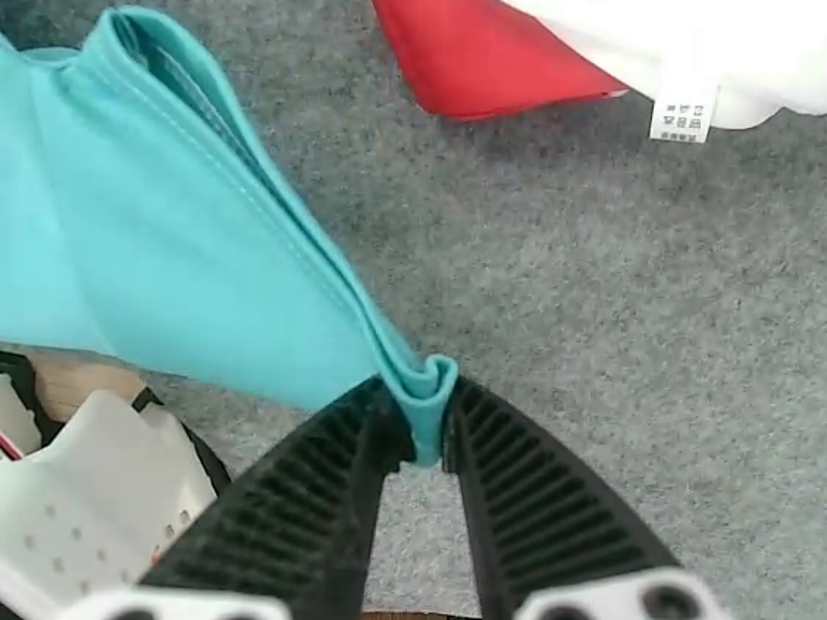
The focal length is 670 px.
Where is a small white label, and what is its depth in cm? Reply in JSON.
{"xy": [683, 107], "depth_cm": 16.1}
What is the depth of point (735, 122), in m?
0.167
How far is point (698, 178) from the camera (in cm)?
22.6
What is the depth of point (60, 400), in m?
0.239
